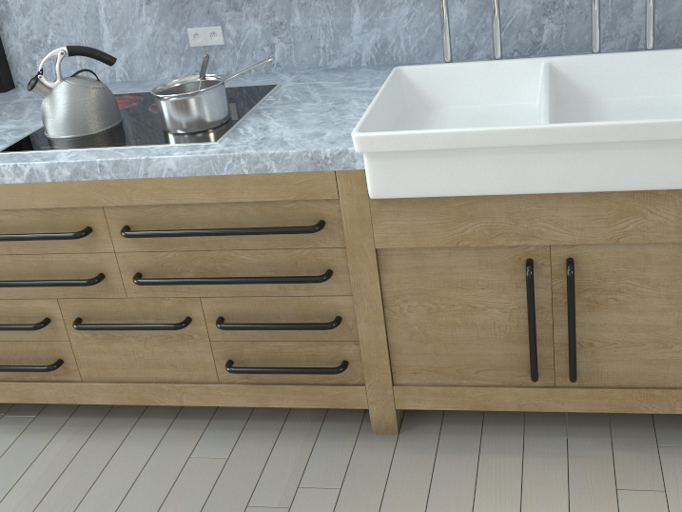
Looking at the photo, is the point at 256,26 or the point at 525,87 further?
the point at 256,26

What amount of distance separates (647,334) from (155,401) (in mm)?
1577

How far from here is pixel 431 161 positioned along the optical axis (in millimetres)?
2223

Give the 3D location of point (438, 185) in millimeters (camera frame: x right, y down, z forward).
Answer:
(264, -191, 2250)

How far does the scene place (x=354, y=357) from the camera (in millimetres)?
2608

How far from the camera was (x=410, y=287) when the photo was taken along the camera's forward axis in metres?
2.45

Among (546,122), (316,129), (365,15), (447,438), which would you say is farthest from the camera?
(365,15)

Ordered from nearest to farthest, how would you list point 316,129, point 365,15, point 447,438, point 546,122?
point 546,122 → point 316,129 → point 447,438 → point 365,15

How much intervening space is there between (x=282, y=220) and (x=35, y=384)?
112 centimetres

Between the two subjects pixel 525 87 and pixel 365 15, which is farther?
pixel 365 15

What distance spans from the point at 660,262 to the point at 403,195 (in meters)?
0.72

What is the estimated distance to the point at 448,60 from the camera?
110 inches

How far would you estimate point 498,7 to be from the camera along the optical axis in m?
2.69

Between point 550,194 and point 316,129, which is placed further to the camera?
point 316,129

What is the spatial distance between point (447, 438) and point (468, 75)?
46.3 inches

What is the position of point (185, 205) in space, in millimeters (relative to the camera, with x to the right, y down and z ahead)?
(-454, -150, 2494)

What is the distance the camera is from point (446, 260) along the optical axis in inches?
93.9

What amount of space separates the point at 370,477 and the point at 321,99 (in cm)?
120

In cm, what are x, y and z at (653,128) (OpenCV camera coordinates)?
(77, -31, 202)

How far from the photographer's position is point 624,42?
2871 mm

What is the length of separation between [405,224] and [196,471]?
1.03 m

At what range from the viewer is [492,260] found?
2.35 m

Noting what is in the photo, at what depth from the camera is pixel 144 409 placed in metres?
3.02
